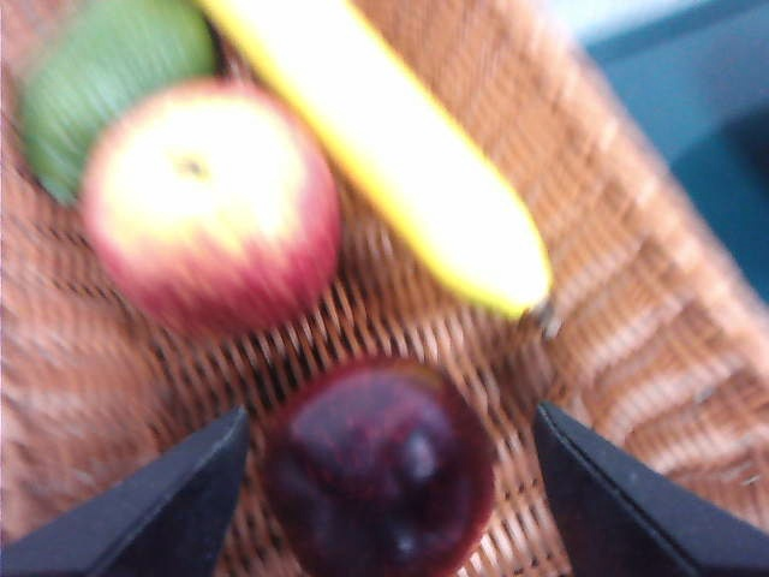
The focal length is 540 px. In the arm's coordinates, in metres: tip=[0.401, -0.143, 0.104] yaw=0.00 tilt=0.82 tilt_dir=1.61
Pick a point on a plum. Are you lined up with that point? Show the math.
Plum: at (382, 468)
Where the gripper would land if it went straight down: (399, 425)
Error right in the picture ≈ -0.004 m
Error up in the picture ≈ -0.009 m
Picture right, in the arm's axes = (cos(yaw), sin(yaw)) = (cos(0.00), sin(0.00)) = (1.000, 0.000)
Picture up, in the arm's axes = (-sin(yaw), cos(yaw)) = (0.000, 1.000)
Move = error right × picture right + error up × picture up = -0.004 × (1.000, 0.000) + (-0.009) × (0.000, 1.000) = (-0.004, -0.009) m
Goal = tip + move = (0.401, -0.143) + (-0.004, -0.009) = (0.397, -0.152) m
Length of the move = √((-0.004)² + (-0.009)²) = 0.010 m
Lined up (within 0.02 m)? 0.010 < 0.02, so yes
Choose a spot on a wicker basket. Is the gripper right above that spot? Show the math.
Wicker basket: at (624, 360)
Where the gripper would land if it went straight down: (399, 425)
Error right in the picture ≈ 0.068 m
Error up in the picture ≈ 0.027 m
Picture right, in the arm's axes = (cos(yaw), sin(yaw)) = (cos(0.00), sin(0.00)) = (1.000, 0.000)
Picture up, in the arm's axes = (-sin(yaw), cos(yaw)) = (0.000, 1.000)
Move = error right × picture right + error up × picture up = 0.068 × (1.000, 0.000) + 0.027 × (0.000, 1.000) = (0.068, 0.027) m
Goal = tip + move = (0.401, -0.143) + (0.068, 0.027) = (0.469, -0.116) m
Length of the move = √(0.068² + 0.027²) = 0.073 m
Lined up (within 0.02 m)? 0.073 ≥ 0.02, so no
